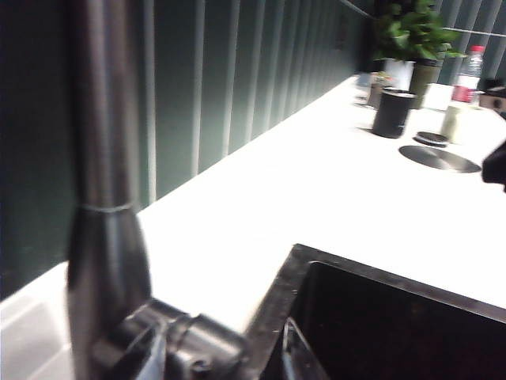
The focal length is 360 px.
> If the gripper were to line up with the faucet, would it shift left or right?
left
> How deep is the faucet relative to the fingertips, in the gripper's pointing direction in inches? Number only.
2.4
